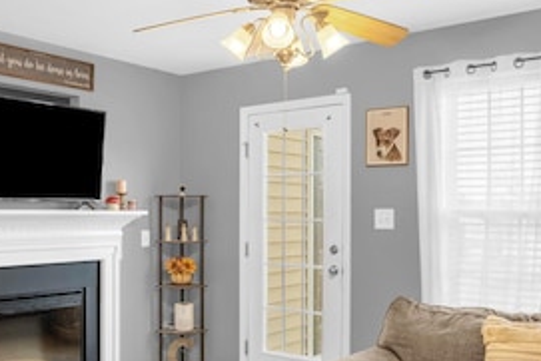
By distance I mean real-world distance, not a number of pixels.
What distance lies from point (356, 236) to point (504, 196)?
41.0 inches

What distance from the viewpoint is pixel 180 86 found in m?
5.59

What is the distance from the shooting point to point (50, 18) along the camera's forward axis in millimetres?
3992

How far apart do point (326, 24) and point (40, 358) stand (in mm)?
3042

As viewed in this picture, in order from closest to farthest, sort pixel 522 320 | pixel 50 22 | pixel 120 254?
1. pixel 522 320
2. pixel 50 22
3. pixel 120 254

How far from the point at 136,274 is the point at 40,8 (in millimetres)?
2201

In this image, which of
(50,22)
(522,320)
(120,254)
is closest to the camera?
(522,320)

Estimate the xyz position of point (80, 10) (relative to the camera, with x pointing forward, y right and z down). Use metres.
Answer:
(3.84, -1.10, -0.97)

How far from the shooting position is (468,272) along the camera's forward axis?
4.04m

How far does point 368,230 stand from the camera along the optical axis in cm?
452

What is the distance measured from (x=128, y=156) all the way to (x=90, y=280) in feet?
3.29

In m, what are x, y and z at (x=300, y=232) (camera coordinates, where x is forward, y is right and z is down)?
(4.89, 0.21, 0.39)

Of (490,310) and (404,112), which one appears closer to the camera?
(490,310)

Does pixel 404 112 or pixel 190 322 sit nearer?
pixel 404 112

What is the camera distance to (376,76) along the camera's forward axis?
4541 millimetres

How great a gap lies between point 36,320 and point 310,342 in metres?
1.94

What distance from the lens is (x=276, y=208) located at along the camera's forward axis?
501 centimetres

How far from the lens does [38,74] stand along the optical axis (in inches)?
175

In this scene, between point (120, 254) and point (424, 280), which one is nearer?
point (424, 280)

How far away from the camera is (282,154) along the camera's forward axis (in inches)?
197

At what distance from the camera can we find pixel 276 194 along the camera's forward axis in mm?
5020

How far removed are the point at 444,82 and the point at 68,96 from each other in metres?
2.55

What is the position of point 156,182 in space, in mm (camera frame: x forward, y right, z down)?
(5327, -923, 22)
